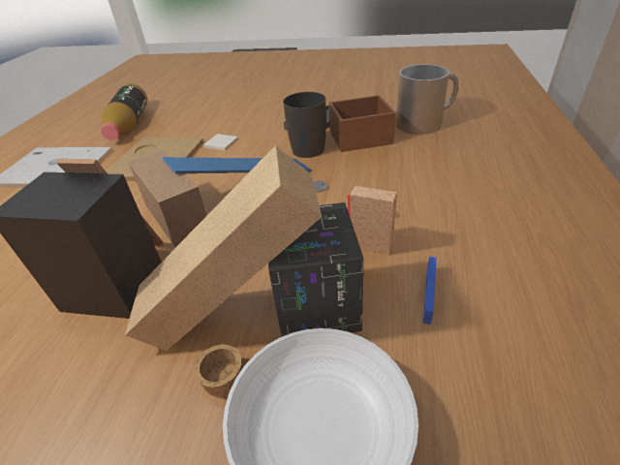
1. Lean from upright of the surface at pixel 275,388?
57 deg
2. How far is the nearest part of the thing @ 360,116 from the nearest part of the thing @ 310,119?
1.9 centimeters
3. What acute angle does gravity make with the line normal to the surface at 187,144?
0 deg
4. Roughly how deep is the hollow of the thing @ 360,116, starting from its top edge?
5.4 centimeters
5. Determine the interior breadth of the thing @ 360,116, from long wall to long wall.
7.8 centimeters
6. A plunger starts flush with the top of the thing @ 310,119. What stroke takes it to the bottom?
8.8 centimeters
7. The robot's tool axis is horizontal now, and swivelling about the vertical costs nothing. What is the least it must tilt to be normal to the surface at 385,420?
55 deg
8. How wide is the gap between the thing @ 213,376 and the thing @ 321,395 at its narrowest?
1.3 centimeters
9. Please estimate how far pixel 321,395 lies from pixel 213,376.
10.3 centimeters
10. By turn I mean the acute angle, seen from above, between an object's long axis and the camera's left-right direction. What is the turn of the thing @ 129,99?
84 deg
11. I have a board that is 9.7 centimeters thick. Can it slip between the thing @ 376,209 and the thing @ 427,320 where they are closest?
no
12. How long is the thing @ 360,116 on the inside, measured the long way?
8.8 centimeters
